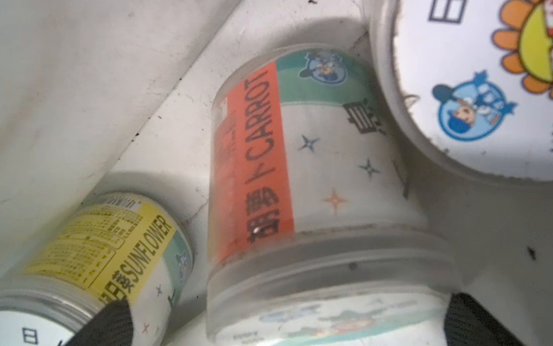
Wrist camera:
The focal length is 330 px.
Looking through the camera, the sunflower jar located at x=107, y=258 is about sixteen centimetres away.
As the crow flies, the carrot jar located at x=313, y=181 to the sunflower jar located at x=107, y=258 is twelve centimetres.
Between the carrot jar located at x=313, y=181 and pixel x=168, y=209, the nearer to the camera turns out to be the carrot jar located at x=313, y=181.
In terms of distance to the camera, between pixel x=57, y=338 and pixel x=185, y=126 the larger belongs to pixel x=185, y=126.
Comparing pixel x=172, y=204 and pixel x=521, y=128, the smaller distance from the camera belongs to pixel x=521, y=128.
Along the camera's viewing axis, pixel x=304, y=227 is nine centimetres out.
Pixel x=168, y=209 and pixel x=185, y=126 are five centimetres apart.
From where the picture was taken, pixel x=232, y=223 is about ten centimetres away.
